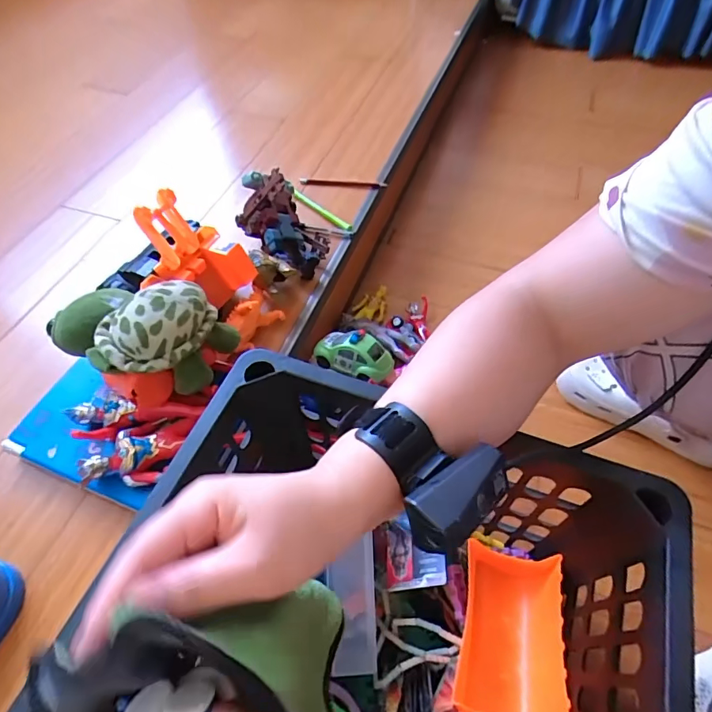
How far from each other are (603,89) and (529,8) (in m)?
0.298

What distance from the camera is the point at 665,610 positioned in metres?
0.280

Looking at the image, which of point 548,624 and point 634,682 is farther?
point 548,624

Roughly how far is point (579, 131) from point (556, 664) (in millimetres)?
1041

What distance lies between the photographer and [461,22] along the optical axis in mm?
1140

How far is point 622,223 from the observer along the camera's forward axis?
0.848ft

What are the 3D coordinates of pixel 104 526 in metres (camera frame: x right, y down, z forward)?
(-0.250, 0.169, 0.457)

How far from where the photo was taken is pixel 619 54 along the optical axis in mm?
1116

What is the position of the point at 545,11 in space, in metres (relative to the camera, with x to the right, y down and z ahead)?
(0.468, -0.851, 1.139)

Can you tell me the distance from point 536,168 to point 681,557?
0.854 metres

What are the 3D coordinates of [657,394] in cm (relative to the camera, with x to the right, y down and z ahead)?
(22.8, 2.9, 35.0)

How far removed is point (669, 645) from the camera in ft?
0.882

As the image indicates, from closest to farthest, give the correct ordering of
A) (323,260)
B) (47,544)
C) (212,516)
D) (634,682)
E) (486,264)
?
(212,516) → (634,682) → (47,544) → (323,260) → (486,264)

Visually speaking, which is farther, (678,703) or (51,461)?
(51,461)

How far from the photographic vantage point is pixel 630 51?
1120 mm

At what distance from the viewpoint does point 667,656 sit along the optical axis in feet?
0.873

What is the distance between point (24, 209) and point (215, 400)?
49.06 inches

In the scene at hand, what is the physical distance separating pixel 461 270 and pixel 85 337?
62.8 centimetres

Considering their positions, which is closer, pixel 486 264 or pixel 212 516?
pixel 212 516

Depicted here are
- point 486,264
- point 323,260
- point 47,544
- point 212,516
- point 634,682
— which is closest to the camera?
point 212,516

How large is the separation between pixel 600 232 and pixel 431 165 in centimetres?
80.5

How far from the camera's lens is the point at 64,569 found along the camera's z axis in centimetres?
44.0

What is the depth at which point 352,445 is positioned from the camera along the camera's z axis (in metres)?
0.280
